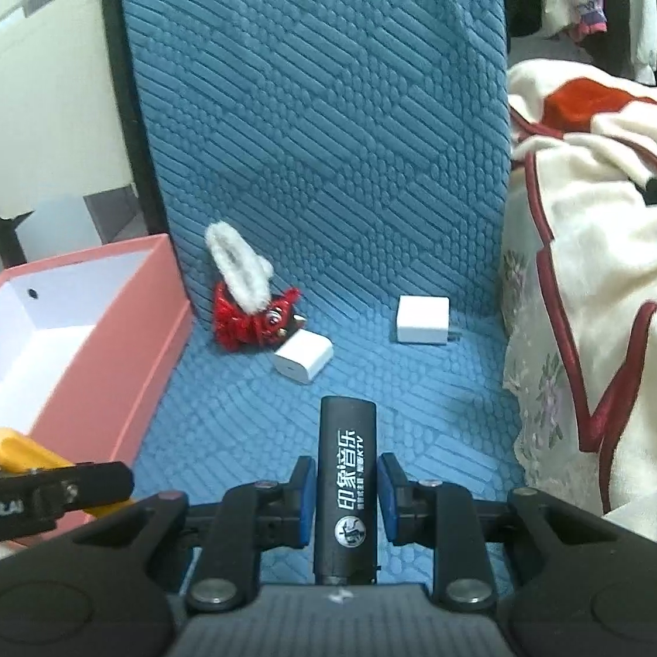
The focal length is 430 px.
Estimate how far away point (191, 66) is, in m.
0.325
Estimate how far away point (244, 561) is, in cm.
6.6
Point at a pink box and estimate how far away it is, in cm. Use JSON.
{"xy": [51, 365], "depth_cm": 49.7}
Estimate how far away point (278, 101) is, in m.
0.348
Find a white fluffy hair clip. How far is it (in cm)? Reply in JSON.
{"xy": [246, 273], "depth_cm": 43.0}
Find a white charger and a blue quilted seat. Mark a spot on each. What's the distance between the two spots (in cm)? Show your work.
White charger: pixel (305, 355), depth: about 41.3 cm
Blue quilted seat: pixel (343, 130), depth: about 36.2 cm
Gap in the image plane: about 21.3 cm
Depth gap = 41.3 - 36.2 = 5.1 cm
Distance = sqrt(gap in the image plane^2 + depth gap^2) = sqrt(21.3^2 + 5.1^2) = 21.9 cm
